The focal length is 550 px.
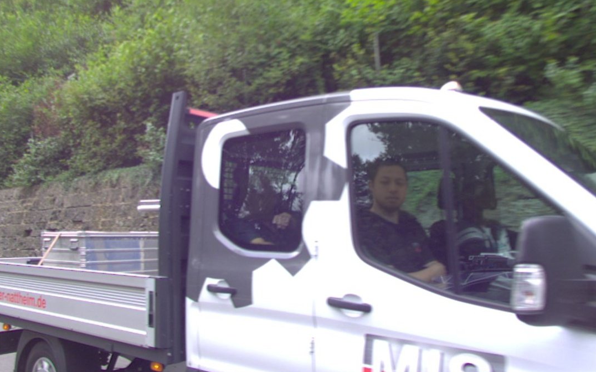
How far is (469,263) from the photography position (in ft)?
8.82

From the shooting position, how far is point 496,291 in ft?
7.90

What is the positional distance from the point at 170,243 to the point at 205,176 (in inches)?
18.9

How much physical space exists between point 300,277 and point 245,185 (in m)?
1.36

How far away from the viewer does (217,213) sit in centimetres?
309

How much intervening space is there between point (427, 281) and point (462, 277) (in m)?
0.21

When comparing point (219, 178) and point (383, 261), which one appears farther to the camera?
point (219, 178)

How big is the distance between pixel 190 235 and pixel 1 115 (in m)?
13.6

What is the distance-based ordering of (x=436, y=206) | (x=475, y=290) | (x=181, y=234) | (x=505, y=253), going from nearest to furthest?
(x=475, y=290), (x=181, y=234), (x=505, y=253), (x=436, y=206)

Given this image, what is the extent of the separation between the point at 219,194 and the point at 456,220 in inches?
72.4

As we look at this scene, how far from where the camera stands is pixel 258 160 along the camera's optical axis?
296 cm

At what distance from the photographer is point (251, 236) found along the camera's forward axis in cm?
291

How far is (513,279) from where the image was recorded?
254cm

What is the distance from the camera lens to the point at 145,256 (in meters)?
3.36

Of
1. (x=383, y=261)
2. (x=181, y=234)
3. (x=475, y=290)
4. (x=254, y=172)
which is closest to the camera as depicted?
(x=475, y=290)

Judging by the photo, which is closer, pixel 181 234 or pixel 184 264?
pixel 184 264

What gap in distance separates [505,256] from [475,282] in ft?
3.43

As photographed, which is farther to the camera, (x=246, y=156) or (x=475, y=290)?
(x=246, y=156)

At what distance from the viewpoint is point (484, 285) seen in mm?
2393

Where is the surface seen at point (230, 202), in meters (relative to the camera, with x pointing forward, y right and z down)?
(3.13, -0.38, 0.09)

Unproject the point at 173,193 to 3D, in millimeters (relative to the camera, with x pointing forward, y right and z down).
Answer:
(3452, -783, 47)

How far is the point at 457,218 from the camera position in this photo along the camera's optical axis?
13.1 feet

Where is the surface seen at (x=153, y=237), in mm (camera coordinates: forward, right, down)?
(3364, -888, 307)
